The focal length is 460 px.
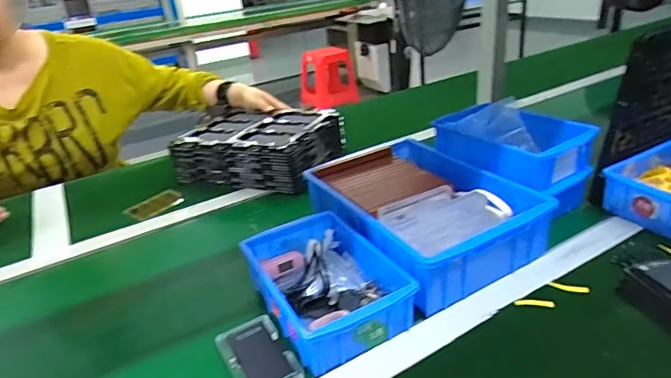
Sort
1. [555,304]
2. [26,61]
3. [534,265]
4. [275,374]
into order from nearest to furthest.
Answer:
1. [275,374]
2. [555,304]
3. [534,265]
4. [26,61]

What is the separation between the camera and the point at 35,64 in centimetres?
98.8

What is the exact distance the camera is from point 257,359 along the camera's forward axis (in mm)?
483

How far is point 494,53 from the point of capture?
1.01 meters

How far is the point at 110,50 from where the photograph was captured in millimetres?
1049

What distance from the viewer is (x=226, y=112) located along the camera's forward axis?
1.13 metres

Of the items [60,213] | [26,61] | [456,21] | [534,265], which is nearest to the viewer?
[534,265]

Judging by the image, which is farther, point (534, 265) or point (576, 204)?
point (576, 204)

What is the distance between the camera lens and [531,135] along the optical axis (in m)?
0.73

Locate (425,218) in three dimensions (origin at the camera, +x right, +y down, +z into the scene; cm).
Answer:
(10.8, 3.5, 55.2)

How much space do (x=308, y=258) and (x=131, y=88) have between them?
2.491 feet

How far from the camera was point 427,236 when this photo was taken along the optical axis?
528mm

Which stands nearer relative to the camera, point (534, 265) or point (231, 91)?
point (534, 265)

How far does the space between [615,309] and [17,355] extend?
2.729ft

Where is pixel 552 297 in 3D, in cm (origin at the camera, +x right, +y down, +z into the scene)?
(25.2, 12.6, 53.5)

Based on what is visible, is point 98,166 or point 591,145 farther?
point 98,166

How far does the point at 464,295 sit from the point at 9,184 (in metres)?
0.92

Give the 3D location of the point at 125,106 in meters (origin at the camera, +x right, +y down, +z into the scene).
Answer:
(-0.500, -0.196, 1.099)

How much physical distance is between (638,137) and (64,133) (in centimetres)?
107.9

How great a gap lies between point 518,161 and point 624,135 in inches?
7.55

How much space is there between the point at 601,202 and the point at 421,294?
0.38m

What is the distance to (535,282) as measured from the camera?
559mm

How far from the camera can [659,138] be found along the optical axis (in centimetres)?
74.8
